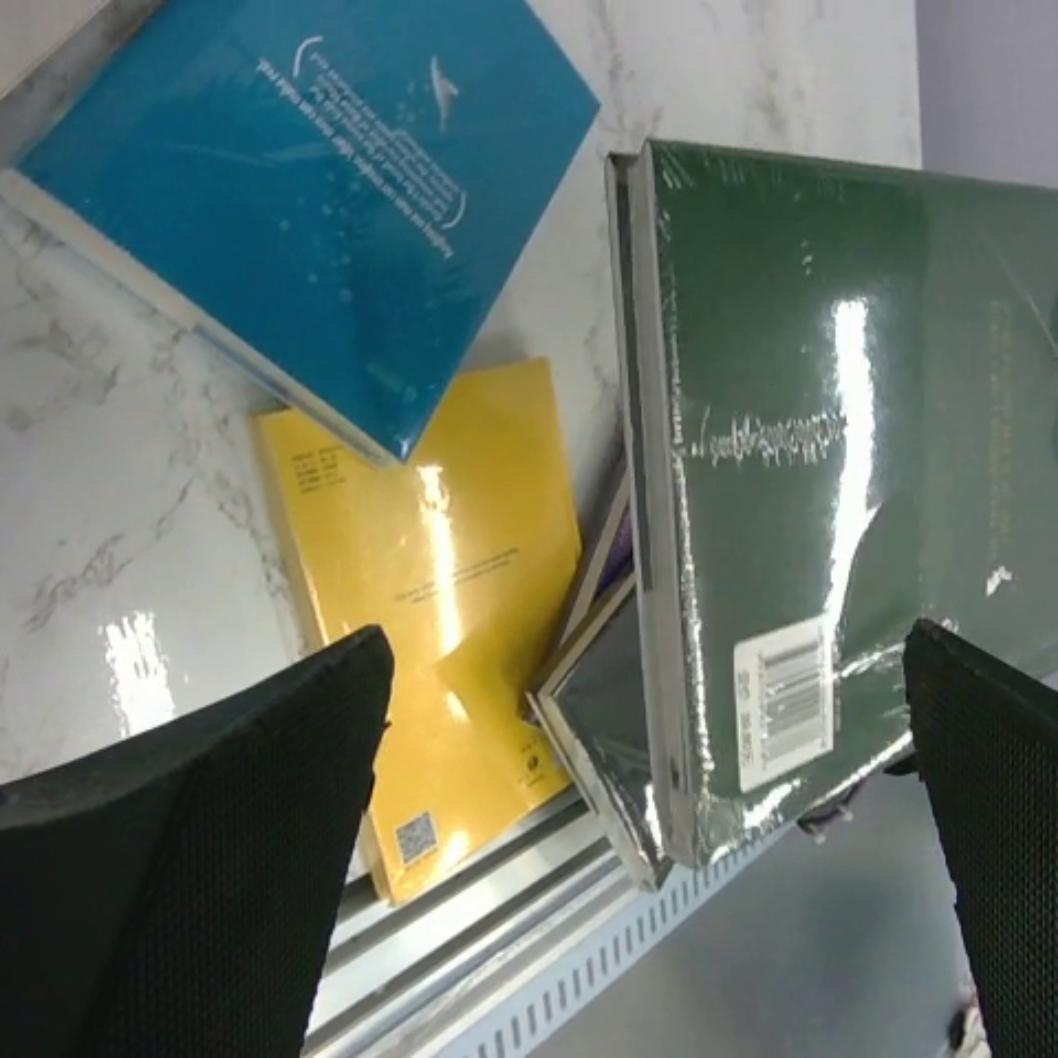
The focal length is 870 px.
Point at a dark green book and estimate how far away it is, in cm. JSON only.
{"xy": [884, 435], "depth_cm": 20.8}
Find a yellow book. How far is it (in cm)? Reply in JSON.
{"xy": [448, 549], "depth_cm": 38.2}
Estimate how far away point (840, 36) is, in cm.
65.8
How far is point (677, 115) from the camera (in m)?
0.514
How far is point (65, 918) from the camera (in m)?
0.068
